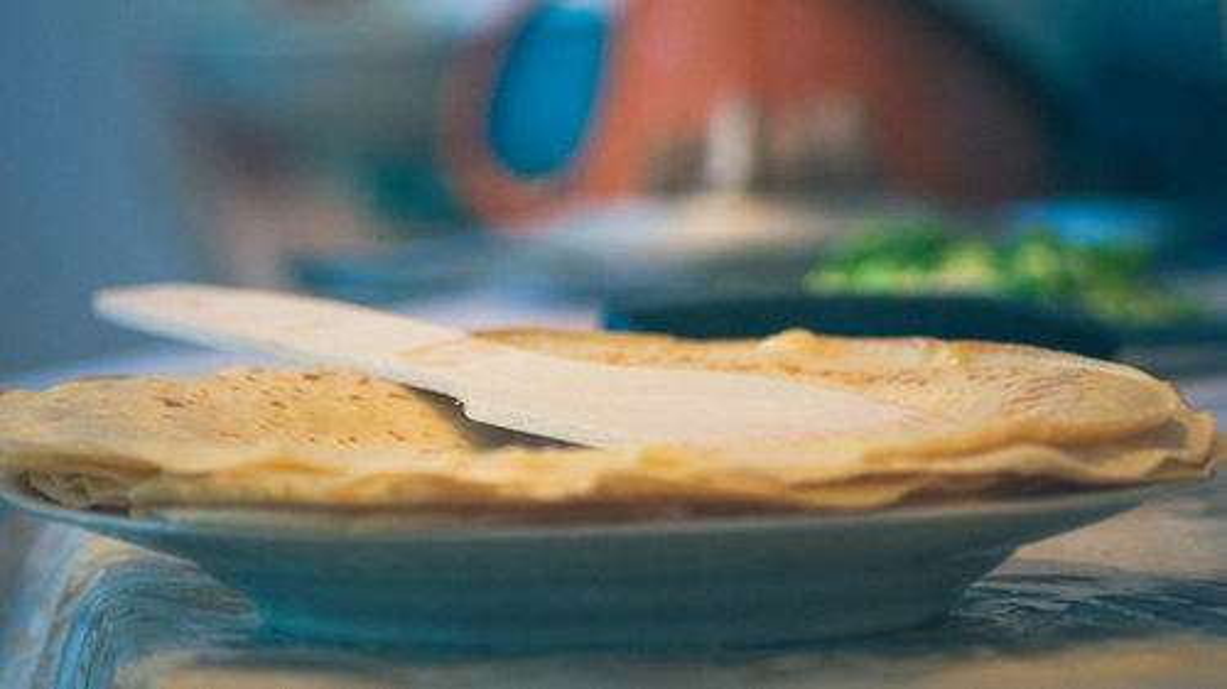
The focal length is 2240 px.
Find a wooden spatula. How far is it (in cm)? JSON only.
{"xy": [494, 373], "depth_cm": 54.8}
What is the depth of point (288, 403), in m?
0.551
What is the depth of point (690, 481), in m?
0.487
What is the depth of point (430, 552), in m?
0.491
